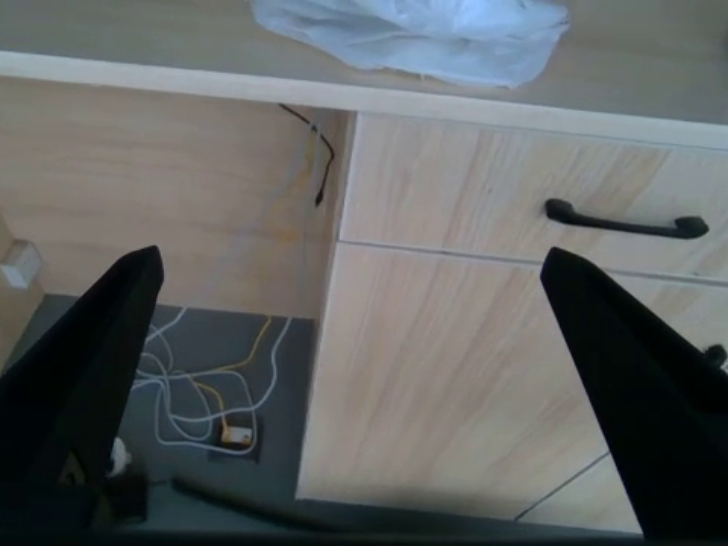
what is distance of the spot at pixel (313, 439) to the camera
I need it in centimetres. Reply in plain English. The picture puts the spot at pixel (313, 439) at a depth of 74.0 centimetres.
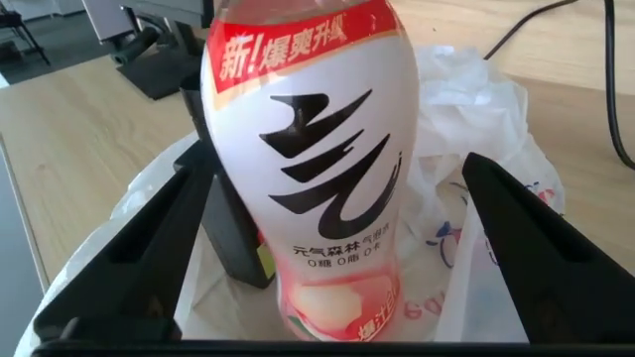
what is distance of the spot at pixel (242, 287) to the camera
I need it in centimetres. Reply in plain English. The picture puts the spot at pixel (242, 287) at a depth of 20.9 centimetres.
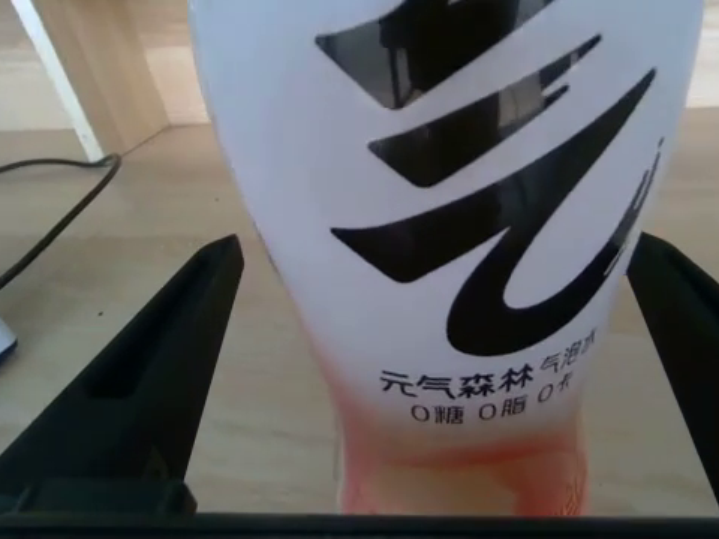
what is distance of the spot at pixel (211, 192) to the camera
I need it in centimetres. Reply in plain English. The picture puts the spot at pixel (211, 192) at a depth of 38.6 centimetres.
